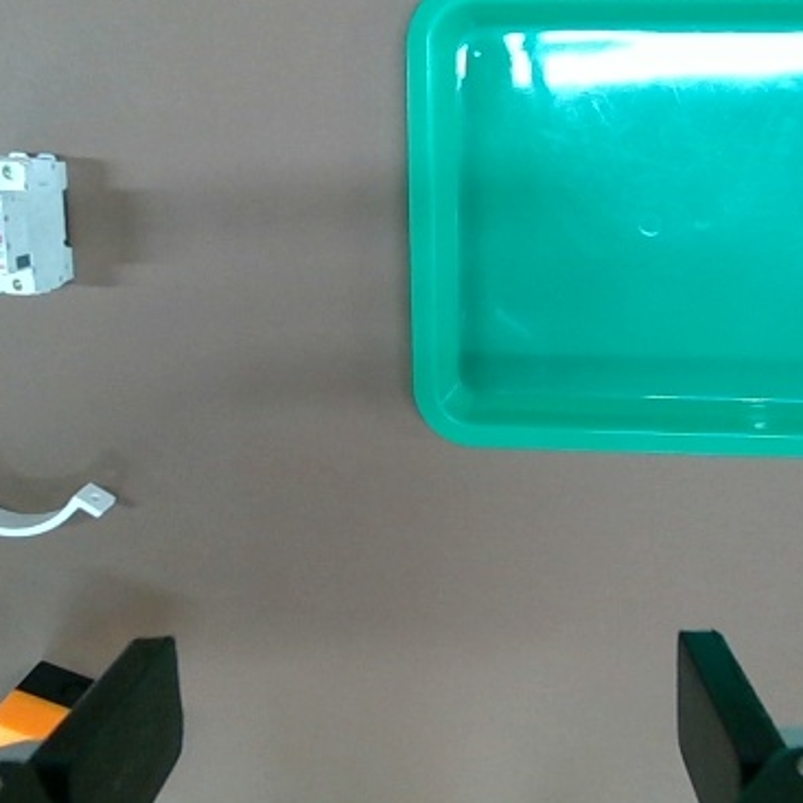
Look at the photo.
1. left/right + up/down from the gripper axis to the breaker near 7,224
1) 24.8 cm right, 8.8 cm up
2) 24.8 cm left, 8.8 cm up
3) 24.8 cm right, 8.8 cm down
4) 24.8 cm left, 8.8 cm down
2) 24.8 cm left, 8.8 cm up
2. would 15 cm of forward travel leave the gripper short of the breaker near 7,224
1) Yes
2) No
1) Yes
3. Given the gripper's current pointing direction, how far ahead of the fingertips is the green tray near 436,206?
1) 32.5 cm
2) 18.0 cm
1) 32.5 cm
